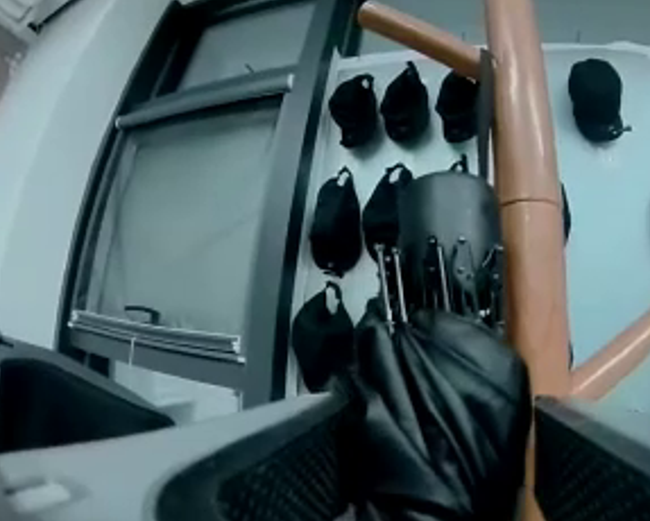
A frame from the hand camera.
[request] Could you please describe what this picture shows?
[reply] A folded black umbrella hangs beside an orange-brown wooden stand, with rows of black items on a pale panel and a dark-framed window behind, and dark gripper parts at the bottom.
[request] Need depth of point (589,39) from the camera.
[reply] 0.742 m
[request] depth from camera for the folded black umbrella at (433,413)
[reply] 0.093 m
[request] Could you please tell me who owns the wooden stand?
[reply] I'm sorry, but the photo doesn't show who owns it.
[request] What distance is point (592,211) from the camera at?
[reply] 0.624 m
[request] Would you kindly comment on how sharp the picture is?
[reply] Rather soft and slightly blurry.
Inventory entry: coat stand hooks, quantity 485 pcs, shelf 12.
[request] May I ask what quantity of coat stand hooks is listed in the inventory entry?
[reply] 485 pcs
